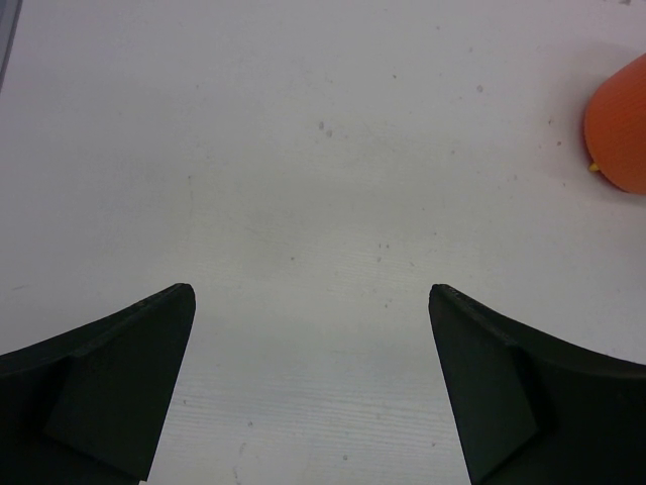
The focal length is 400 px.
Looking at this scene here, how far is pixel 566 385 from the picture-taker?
0.216 feet

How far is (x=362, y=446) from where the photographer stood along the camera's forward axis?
0.364m

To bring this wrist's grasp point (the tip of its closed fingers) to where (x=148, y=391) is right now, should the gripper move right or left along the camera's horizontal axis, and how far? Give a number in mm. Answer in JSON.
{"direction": "left", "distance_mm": 45}

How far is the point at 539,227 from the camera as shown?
420 mm

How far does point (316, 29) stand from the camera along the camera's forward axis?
0.413 m

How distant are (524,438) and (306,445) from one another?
31.6 centimetres

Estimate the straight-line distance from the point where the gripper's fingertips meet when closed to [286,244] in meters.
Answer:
0.232

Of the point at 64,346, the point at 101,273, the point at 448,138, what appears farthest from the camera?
the point at 448,138

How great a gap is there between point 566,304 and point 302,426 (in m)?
0.300

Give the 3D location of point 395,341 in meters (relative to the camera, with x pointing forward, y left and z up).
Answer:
(0.382, -0.067, -0.090)

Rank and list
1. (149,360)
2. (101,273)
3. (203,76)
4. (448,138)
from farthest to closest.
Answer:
1. (448,138)
2. (203,76)
3. (101,273)
4. (149,360)

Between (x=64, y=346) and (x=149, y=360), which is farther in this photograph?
(x=149, y=360)

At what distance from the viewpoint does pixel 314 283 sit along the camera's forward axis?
0.378m

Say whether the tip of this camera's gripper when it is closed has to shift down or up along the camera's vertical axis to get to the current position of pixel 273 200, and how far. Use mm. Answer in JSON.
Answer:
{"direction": "up", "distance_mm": 62}

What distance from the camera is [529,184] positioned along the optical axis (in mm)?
425

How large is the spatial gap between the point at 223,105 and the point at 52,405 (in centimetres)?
36.1

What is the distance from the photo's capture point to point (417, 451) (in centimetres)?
37.1

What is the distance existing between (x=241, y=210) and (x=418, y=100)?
0.221m

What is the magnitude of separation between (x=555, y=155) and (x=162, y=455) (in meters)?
0.498

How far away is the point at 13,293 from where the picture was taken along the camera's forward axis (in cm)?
34.0

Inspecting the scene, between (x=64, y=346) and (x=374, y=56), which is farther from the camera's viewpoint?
(x=374, y=56)

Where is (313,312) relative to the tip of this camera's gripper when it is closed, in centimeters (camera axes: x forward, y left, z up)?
(22.4, 0.6, -4.5)

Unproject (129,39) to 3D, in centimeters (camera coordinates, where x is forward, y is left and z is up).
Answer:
(38.4, 19.3, 20.4)

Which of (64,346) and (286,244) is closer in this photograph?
(64,346)

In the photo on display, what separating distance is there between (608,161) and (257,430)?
17.33 inches

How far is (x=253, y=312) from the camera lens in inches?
14.42

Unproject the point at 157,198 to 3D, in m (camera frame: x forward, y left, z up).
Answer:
(0.367, 0.157, 0.046)
